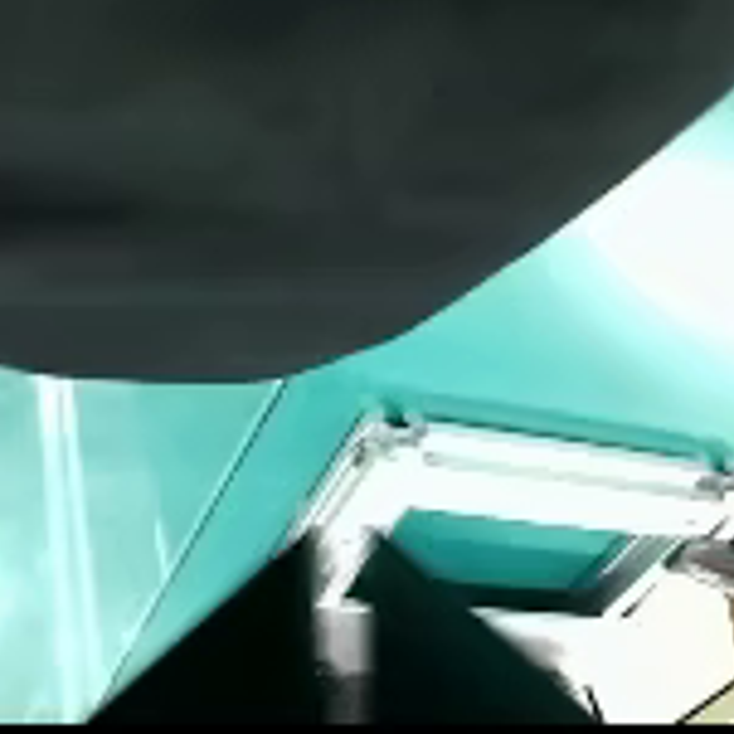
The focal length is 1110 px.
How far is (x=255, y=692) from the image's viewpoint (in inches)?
4.46

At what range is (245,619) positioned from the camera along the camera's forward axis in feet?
0.426

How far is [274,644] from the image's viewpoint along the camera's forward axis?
0.409 feet

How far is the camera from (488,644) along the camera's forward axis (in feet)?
0.399

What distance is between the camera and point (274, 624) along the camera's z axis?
129mm

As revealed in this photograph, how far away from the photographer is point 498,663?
120 mm

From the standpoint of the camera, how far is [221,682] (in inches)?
4.46
